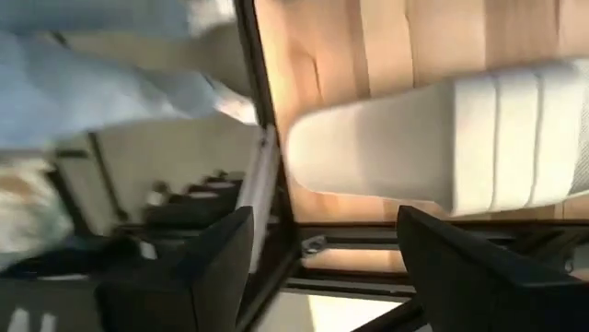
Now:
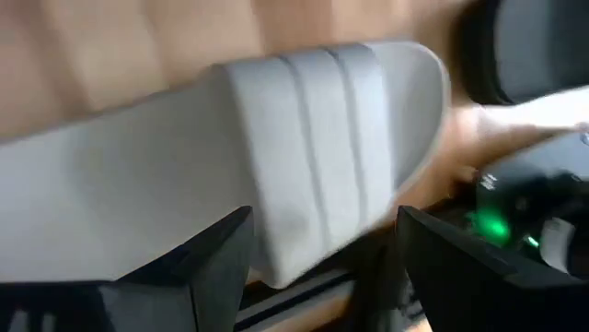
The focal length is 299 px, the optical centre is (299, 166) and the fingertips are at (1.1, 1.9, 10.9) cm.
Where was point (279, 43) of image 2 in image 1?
[502, 55]
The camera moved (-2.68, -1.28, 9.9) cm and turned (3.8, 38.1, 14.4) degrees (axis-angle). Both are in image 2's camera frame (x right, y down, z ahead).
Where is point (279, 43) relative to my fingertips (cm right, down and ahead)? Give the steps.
Same point in image 1: (502, 55)
Lens distortion: small, but the point shifts too little to triangulate reliably
Depth by eye ≈ 15.3 cm
Right of the camera = (x − centre x) × depth / focal length = (279 − 299) × 15.3 / 299 = -1.0 cm
Down from the camera = (y − centre y) × depth / focal length = (43 − 166) × 15.3 / 299 = -6.3 cm
From the fingertips = (right, down, depth) − fingertips = (-1.0, -6.3, 15.3) − (1.1, 1.9, 10.9) = (-2.1, -8.2, 4.4) cm
Between the fingers? no
